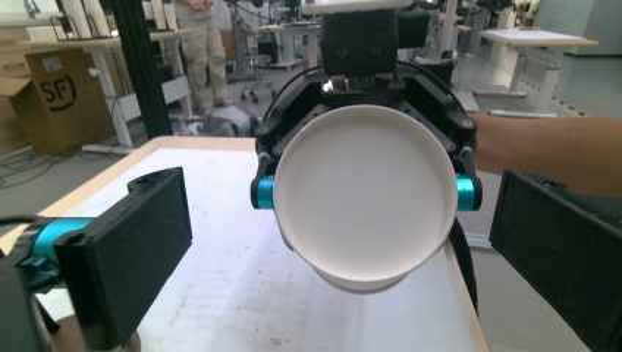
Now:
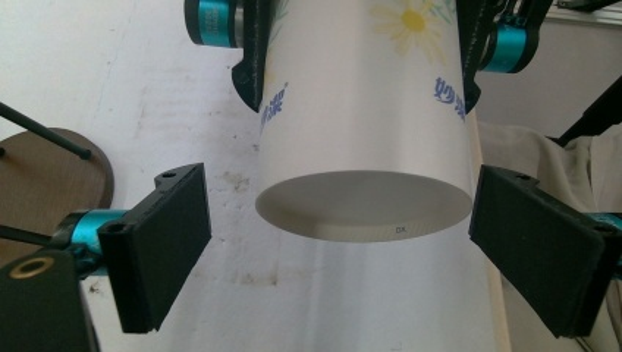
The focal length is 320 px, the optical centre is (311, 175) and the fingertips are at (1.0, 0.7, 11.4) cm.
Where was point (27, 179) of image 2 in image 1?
out of view
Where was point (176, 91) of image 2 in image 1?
[214, 288]
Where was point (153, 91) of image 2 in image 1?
[196, 286]
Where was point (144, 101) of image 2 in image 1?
[186, 294]
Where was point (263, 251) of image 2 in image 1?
out of view
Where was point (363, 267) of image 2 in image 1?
out of view
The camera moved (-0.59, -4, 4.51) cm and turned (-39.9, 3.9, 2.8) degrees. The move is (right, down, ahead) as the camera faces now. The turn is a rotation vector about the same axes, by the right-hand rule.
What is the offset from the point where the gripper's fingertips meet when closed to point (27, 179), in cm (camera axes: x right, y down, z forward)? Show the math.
Same point in image 1: out of view, so can't triangulate
Depth by eye ≈ 22.5 cm
Right of the camera ≈ -20.2 cm
Down from the camera ≈ 0.3 cm
Offset = (right, down, depth) - fingertips = (-20.2, 0.3, 22.5) - (1.0, 0.7, 11.4) = (-21.2, -0.4, 11.1) cm
Would closing now pinch that exact spot? no
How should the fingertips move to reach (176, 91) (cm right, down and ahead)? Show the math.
Same point in image 1: (214, 288)
Lens distortion: small
With the camera's turn undone = (214, 288) rotated by (39.9, -3.9, -2.8) degrees = (189, 61)
Disparity in y = 61 - 91 = -30 px
Pixels from centre = 61 - 175 = -114 px
Depth = (focal length × move down - pixels from centre × move ahead) / disparity = (320 × (-4) - (-114) × 4.51) / (-30) = (-1280 - (-514.14)) / (-30) = -765.86 / (-30) = 25.5 cm
Right of the camera = (x - centre x) × depth / focal length = (176 - 311) × 25.5 / 320 = -10.8 cm
Down from the camera = (y - centre y) × depth / focal length = (91 - 175) × 25.5 / 320 = -6.7 cm
Offset = (right, down, depth) - fingertips = (-10.8, -6.7, 25.5) - (1.0, 0.7, 11.4) = (-11.8, -7.4, 14.1) cm
Would closing now pinch that exact spot? no
